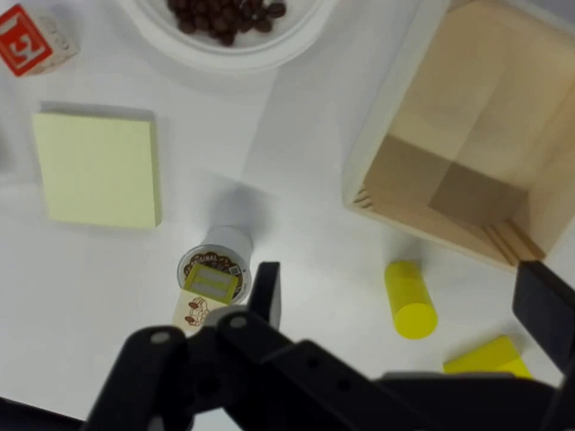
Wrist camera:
the cube at pixel (x=209, y=285) distance from pixel (x=383, y=363) (inches)	7
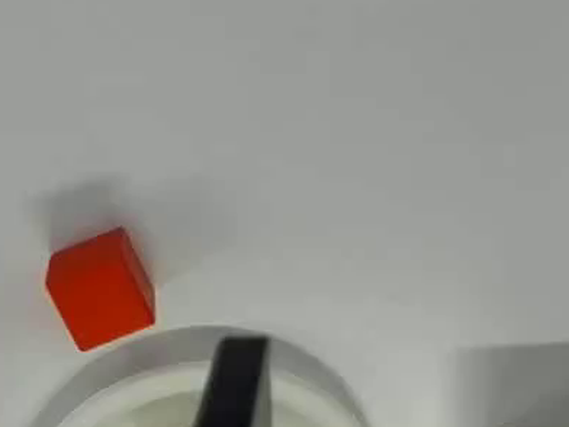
pixel (x=105, y=57) distance from pixel (x=100, y=122) (inches)	1
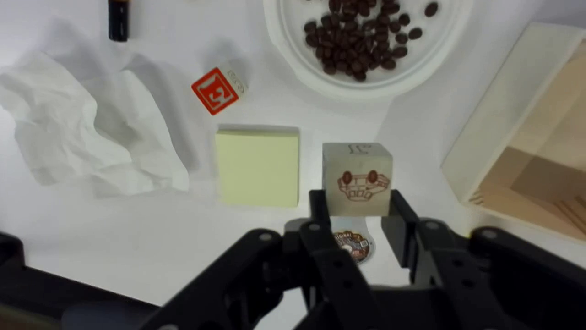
the pale wooden letter block at pixel (x=359, y=185) distance from the red letter block at pixel (x=215, y=90) (inches)	6
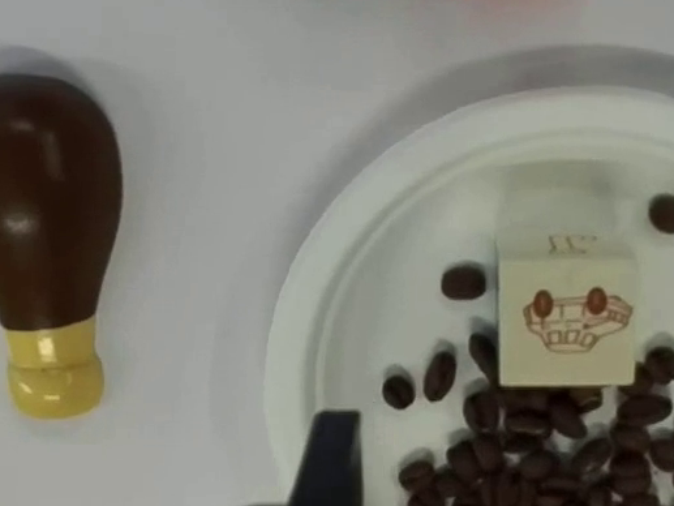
pixel (x=234, y=457) distance from the cream letter cube at pixel (x=569, y=320) (inches)	4
